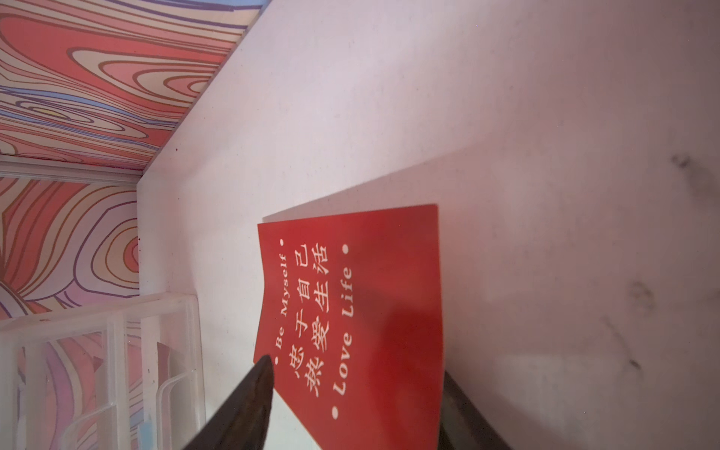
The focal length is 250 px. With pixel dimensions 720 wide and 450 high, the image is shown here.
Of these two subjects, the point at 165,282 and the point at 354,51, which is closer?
the point at 354,51

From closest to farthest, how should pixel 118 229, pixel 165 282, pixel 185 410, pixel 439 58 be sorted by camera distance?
pixel 439 58 < pixel 185 410 < pixel 165 282 < pixel 118 229

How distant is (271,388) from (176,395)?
285 millimetres

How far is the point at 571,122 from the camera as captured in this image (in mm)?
70

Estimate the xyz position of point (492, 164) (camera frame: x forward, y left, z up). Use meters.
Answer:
(0.084, -0.048, 0.019)

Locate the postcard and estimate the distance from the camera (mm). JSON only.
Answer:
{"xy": [351, 291], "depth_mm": 99}

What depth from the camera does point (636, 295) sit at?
0.204ft

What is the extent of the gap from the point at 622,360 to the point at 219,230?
273 millimetres

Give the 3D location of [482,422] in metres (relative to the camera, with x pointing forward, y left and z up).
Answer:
(0.063, -0.034, -0.046)

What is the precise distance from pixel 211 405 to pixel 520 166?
0.342m

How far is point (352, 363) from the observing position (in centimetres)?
9.6

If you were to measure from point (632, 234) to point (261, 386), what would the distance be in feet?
0.364

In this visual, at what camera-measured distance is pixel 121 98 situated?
0.355 metres

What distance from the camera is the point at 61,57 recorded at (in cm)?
27.8

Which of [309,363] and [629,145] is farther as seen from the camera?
[309,363]

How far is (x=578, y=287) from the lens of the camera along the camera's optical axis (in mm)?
69

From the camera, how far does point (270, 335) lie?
15.2 centimetres

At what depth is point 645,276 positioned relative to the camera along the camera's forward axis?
6.1 cm
